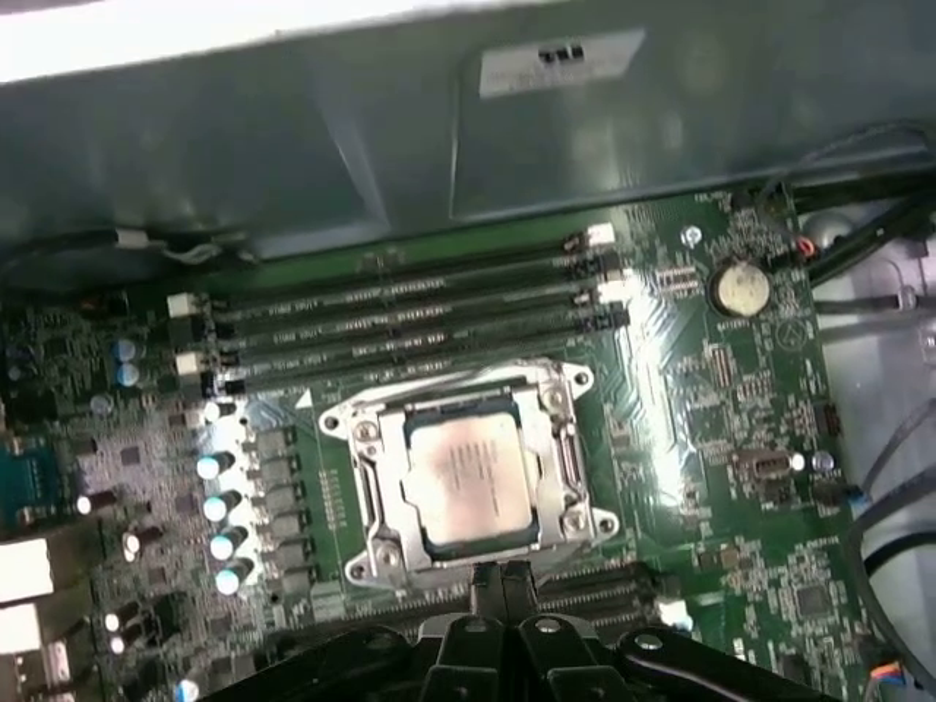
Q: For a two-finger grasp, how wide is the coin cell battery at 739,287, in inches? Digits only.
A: 0.9
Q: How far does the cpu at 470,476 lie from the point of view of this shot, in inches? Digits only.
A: 8.3
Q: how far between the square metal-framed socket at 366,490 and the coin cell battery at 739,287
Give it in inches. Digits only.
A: 6.3
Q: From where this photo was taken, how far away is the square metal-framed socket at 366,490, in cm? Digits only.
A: 21.3
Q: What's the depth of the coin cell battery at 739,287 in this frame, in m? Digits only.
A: 0.219
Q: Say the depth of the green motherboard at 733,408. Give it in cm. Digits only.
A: 22.4
